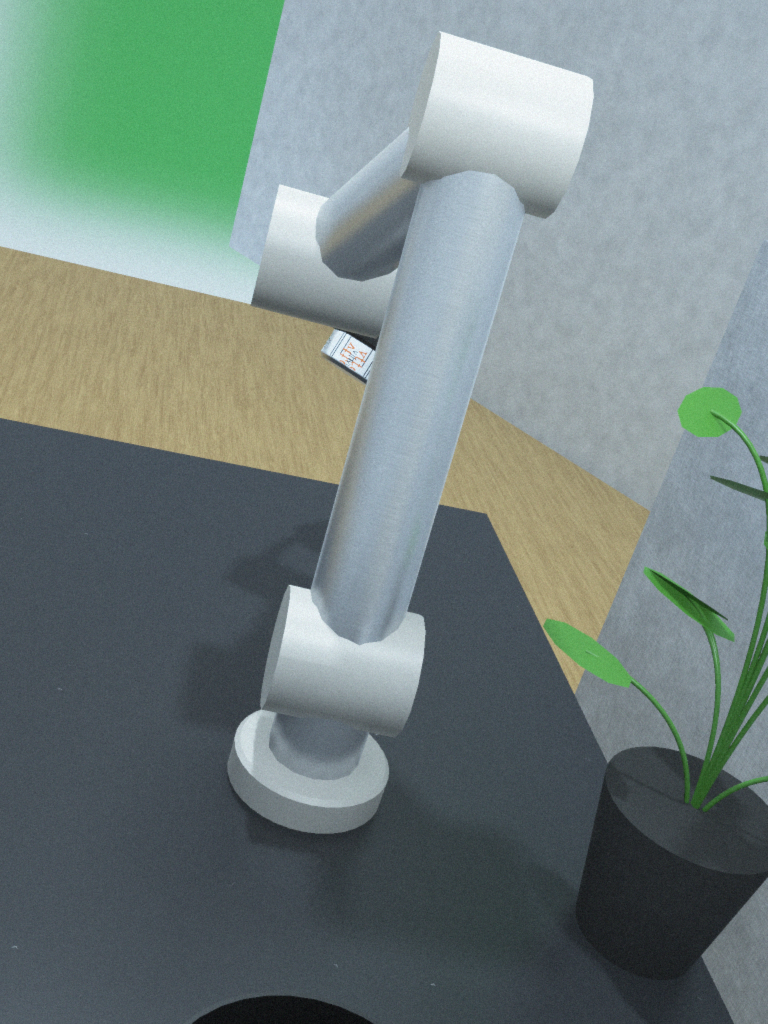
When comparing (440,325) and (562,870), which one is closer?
(440,325)

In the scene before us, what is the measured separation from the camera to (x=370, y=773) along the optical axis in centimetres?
97.7

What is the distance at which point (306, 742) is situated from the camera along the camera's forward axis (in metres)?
0.937

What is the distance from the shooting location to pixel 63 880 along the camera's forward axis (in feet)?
2.715

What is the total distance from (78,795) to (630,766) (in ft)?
1.405

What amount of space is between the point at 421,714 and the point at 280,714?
0.738 ft

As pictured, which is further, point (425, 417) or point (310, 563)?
point (310, 563)

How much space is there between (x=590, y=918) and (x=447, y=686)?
1.087 ft

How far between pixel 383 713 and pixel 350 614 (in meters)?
0.083

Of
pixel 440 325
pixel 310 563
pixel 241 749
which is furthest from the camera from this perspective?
pixel 310 563

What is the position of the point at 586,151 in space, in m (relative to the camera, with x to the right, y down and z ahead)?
(0.709, -1.262, 4.130)

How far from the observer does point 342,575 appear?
2.933ft

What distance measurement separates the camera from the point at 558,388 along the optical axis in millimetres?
4305

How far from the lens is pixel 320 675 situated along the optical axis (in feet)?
2.942

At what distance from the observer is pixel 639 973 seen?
901 mm

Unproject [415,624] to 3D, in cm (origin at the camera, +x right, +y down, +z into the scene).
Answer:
(2.5, 8.9, 93.2)

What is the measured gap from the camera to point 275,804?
931 mm

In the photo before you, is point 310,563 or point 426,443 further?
point 310,563

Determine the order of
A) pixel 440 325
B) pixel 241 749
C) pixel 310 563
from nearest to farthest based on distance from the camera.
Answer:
pixel 440 325
pixel 241 749
pixel 310 563

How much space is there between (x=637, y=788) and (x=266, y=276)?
493 mm

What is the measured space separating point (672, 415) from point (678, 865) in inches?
128.42

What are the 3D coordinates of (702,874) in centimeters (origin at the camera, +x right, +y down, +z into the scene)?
(22.6, 25.7, 83.5)

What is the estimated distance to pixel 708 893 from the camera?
84.5 cm
